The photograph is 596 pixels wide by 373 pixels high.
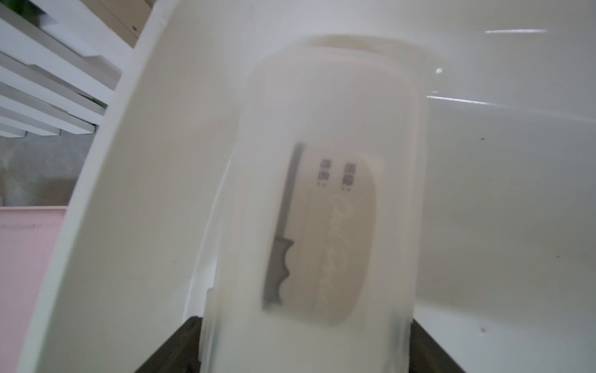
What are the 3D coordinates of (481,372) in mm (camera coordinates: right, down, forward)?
(97, 92, 121)

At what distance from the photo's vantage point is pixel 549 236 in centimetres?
12.7

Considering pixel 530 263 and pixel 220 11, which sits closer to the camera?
pixel 220 11

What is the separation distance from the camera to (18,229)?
153mm

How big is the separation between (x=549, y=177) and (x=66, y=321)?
23.5cm

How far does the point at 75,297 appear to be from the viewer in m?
0.09

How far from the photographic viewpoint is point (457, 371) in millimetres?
66

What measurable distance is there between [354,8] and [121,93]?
0.334ft

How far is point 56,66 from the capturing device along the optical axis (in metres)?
0.11

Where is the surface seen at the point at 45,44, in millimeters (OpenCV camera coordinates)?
(-112, -58, 104)

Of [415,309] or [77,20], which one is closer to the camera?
[77,20]

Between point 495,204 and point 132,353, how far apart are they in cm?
20.5

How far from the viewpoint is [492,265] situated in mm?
129

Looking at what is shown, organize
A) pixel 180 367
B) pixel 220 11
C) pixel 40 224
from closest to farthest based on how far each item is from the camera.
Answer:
pixel 180 367
pixel 220 11
pixel 40 224

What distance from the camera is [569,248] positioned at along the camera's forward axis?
0.12m

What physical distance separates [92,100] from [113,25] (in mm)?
91

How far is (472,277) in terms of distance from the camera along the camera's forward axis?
5.10 inches

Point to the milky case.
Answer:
(316, 202)
